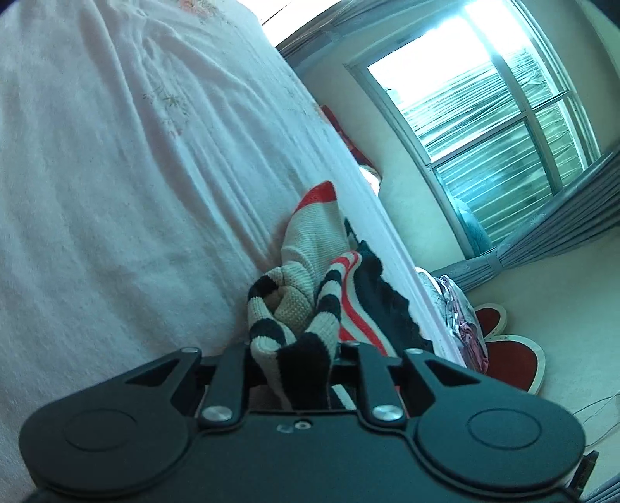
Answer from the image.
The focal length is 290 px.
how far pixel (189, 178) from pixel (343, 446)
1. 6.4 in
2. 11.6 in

1

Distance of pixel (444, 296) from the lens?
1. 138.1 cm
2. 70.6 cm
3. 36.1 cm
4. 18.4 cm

1

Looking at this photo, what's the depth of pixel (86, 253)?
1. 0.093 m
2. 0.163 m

1

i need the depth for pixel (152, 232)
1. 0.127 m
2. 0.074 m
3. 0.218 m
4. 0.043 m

1

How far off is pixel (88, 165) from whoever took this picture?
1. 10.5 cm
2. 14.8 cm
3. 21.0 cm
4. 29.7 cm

1

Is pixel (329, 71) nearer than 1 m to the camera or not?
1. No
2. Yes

1

